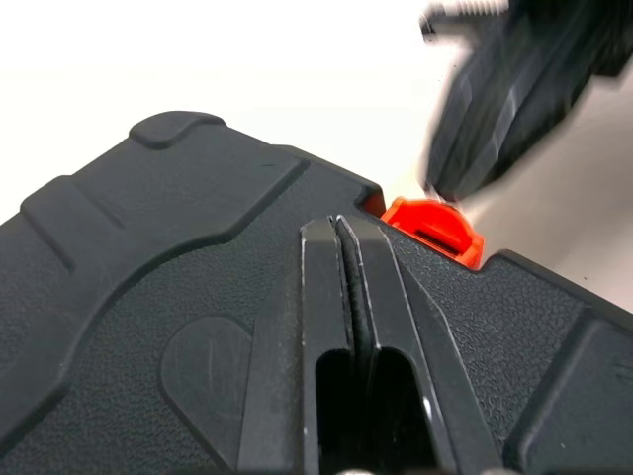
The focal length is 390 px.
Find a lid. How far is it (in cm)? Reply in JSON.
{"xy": [198, 298], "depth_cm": 10.8}
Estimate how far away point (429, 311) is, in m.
0.064
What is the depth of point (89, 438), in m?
0.087
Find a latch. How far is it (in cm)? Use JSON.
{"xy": [432, 228], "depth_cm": 12.5}
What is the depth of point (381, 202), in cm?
14.0
